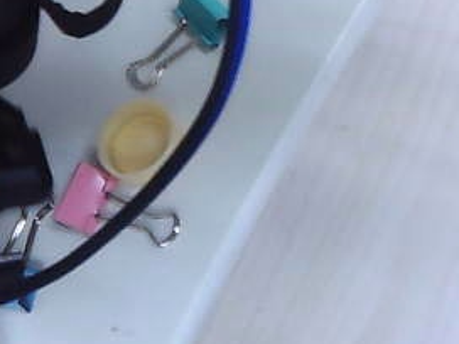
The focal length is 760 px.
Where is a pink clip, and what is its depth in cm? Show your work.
Location: (90, 188)
Edge pixels: (72, 227), (101, 170)
Apparent size = √((101 - 72)² + (227 - 170)²) = 64 px
True size ≈ 2.5 cm
Depth = focal length · true size / apparent size = 760 · 2.5 / 64 = 29.7 cm
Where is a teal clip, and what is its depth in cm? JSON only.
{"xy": [201, 14], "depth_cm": 32.1}
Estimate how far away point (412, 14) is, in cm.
37.8
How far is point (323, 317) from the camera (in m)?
0.337
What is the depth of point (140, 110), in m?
0.314
